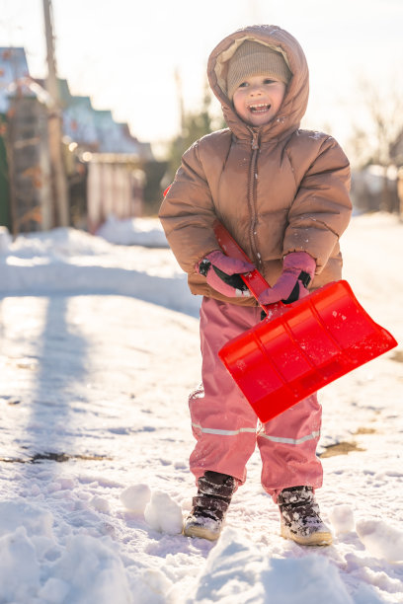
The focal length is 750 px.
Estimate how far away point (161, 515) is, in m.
2.221
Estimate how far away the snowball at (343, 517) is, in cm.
227.5
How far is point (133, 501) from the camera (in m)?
2.299
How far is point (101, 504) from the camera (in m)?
2.254
